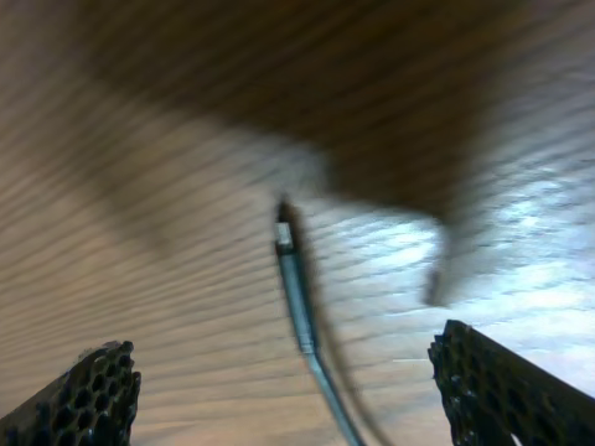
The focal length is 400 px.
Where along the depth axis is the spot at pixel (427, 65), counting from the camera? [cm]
about 7.6 cm
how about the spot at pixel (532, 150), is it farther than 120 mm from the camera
nope
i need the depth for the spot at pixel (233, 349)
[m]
about 0.132 m
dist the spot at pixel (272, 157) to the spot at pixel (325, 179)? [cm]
about 1.3 cm
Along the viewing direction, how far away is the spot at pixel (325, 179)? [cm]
about 9.2 cm
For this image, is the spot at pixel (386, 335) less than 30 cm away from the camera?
yep
